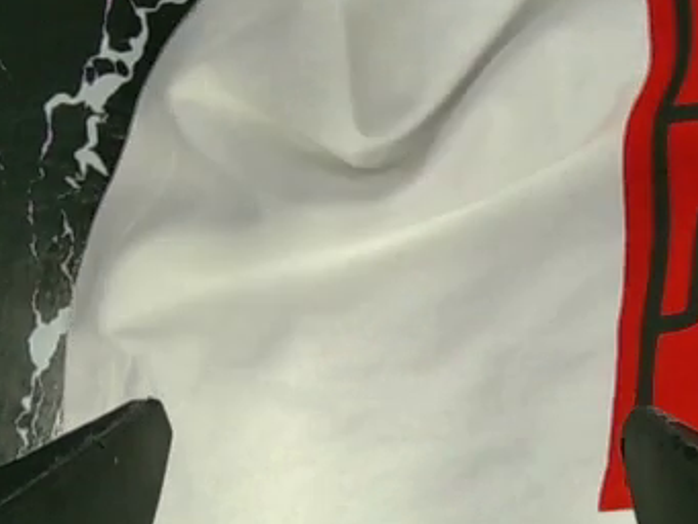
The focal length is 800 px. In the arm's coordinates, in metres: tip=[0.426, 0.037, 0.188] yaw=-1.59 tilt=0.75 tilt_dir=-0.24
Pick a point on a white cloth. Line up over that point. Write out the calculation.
White cloth: pixel (363, 252)
Spot straight below the gripper: (308, 312)
Error right in the image ≈ 0.022 m
Error up in the image ≈ 0.023 m
Image right, in the arm's axes = (cos(yaw), sin(yaw)) = (cos(-1.59), sin(-1.59)) = (-0.019, -1.000)
Image up, in the arm's axes = (-sin(yaw), cos(yaw)) = (1.000, -0.019)
Move = error right × image right + error up × image up = 0.022 × (-0.019, -1.000) + 0.023 × (1.000, -0.019) = (0.023, -0.022) m
Goal = tip + move = (0.426, 0.037) + (0.023, -0.022) = (0.449, 0.015) m
Length of the move = √(0.023² + (-0.022)²) = 0.032 m
Lined up before the move (within 0.02 m)? 0.032 ≥ 0.02, so no
